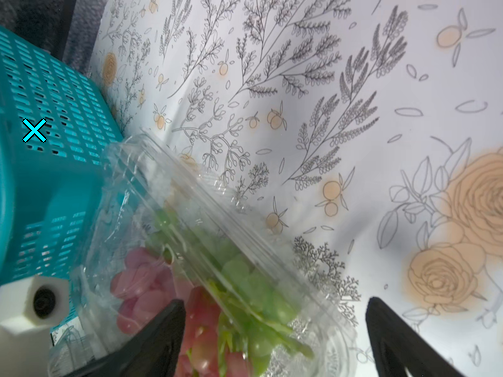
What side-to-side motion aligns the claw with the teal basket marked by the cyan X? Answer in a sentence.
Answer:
The left/right gap between the gripper fingers and the teal basket marked by the cyan X measures 191mm to the left.
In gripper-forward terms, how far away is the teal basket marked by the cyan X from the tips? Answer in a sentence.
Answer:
The along-axis distance from the fingertips to the teal basket marked by the cyan X works out to 106mm.
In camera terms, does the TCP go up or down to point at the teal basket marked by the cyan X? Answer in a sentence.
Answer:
Aiming the end effector at the teal basket marked by the cyan X requires, in the camera image, a move up.
